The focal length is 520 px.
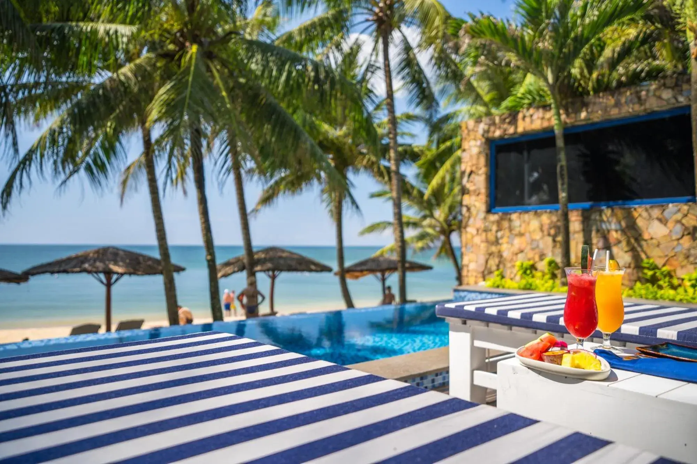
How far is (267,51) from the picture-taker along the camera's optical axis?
780 centimetres

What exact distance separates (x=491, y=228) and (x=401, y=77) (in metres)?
3.83

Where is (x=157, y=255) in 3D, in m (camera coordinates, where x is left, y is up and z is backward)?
(18.92, -2.35, -51.88)

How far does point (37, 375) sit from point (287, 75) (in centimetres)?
674

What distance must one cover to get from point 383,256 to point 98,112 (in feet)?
38.1

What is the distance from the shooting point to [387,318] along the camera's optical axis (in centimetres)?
825

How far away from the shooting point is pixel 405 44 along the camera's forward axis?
34.5 feet

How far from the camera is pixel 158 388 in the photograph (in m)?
1.43

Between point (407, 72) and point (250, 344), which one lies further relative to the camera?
point (407, 72)

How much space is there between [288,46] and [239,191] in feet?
9.99

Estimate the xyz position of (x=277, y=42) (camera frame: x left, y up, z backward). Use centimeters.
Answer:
(138, 369, -1018)

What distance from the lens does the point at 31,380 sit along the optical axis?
155 centimetres

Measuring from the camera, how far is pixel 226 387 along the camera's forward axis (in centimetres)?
144

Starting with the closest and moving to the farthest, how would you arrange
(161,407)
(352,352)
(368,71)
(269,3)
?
(161,407) → (352,352) → (269,3) → (368,71)

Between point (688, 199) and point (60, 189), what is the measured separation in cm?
900

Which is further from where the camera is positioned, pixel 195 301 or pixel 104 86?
pixel 195 301

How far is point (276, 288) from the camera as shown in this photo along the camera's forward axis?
129ft

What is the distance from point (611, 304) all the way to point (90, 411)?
1657 mm

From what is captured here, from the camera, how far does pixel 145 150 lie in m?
8.97

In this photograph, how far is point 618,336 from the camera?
242 cm

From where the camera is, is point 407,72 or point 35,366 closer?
point 35,366

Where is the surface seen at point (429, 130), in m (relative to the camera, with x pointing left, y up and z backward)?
(-1.88, 2.37, -12.20)

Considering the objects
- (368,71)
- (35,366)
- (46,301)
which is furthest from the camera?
(46,301)
